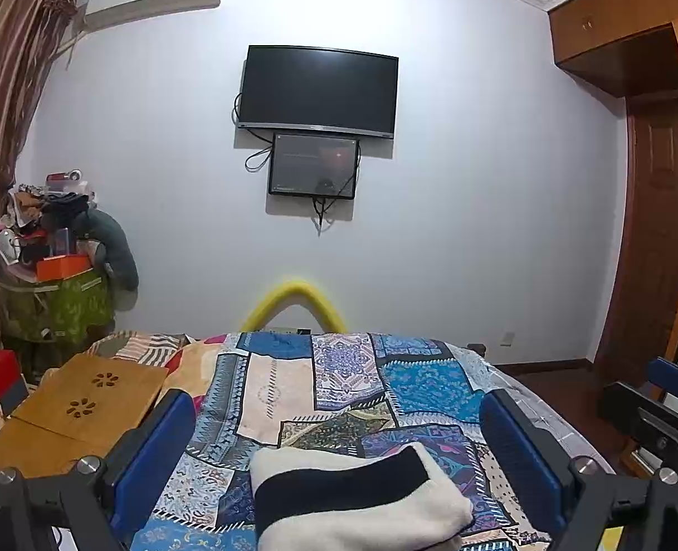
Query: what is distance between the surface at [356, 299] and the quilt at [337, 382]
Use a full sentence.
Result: The estimated distance from the quilt at [337, 382] to the surface at [356, 299] is 3.2 feet.
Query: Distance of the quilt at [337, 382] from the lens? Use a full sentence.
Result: The picture puts the quilt at [337, 382] at a depth of 2.7 feet.
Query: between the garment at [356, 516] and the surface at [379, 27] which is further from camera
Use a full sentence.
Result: Measured from the camera, the farther of the garment at [356, 516] and the surface at [379, 27] is the surface at [379, 27].
